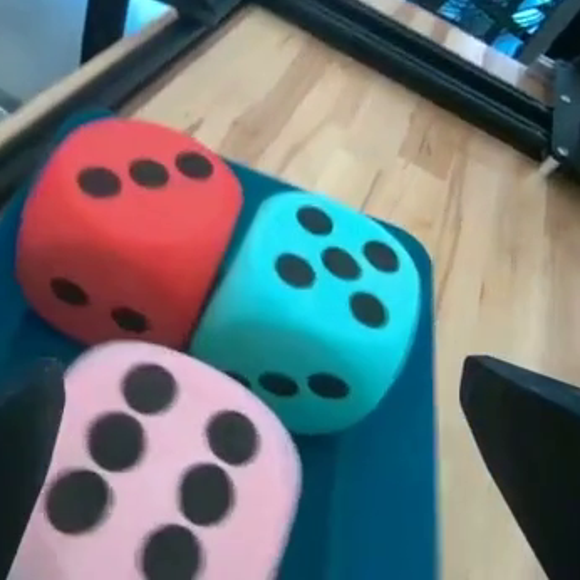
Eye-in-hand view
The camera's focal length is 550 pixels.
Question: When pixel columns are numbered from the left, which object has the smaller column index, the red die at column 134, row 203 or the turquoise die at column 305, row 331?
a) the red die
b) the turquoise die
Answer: a) the red die

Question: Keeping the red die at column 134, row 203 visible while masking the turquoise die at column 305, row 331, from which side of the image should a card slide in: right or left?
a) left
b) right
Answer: b) right

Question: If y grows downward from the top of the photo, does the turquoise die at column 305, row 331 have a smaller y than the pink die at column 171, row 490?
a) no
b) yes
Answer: b) yes

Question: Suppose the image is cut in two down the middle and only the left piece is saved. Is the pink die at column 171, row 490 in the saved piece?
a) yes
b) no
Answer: a) yes

